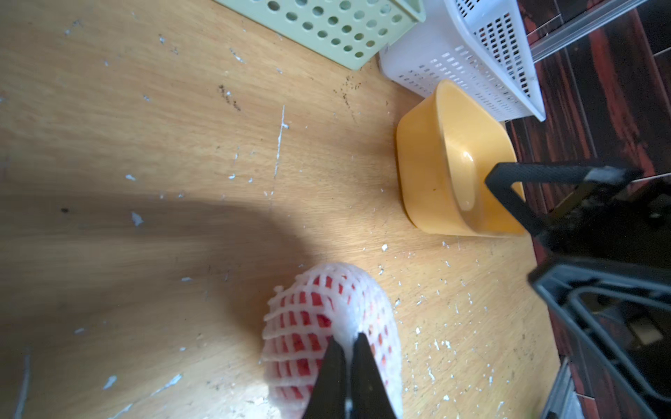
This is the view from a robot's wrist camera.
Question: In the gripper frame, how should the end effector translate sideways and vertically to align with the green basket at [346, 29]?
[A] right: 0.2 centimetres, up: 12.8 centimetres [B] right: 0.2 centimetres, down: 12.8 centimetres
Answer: A

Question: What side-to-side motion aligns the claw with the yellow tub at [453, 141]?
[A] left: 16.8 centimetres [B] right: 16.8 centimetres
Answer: B

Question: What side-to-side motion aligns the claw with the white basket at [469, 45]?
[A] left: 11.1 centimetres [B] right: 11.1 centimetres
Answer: B

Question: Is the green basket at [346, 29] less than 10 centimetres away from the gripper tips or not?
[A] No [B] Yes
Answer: A

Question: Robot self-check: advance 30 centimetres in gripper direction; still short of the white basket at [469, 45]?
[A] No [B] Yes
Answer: A

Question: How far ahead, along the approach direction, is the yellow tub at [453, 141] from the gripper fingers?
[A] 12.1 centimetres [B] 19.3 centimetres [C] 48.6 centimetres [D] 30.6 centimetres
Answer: D

